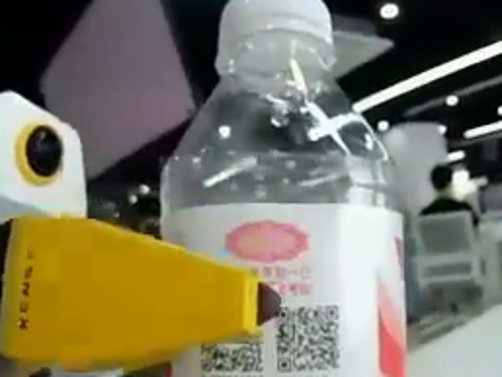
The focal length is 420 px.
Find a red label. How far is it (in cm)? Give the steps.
Pixel: (264, 241)
Edges: (225, 242), (307, 242)
Span in the image = 307 - 225 = 82 px
Real span ≈ 1.5 cm
Distance = focal length * real span / span in the image = 420 * 1.5 / 82 = 7.7 cm
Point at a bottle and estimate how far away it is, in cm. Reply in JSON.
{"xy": [276, 180], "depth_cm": 7.6}
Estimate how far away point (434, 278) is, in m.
2.896
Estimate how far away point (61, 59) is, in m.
0.832
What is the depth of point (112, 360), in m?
0.062
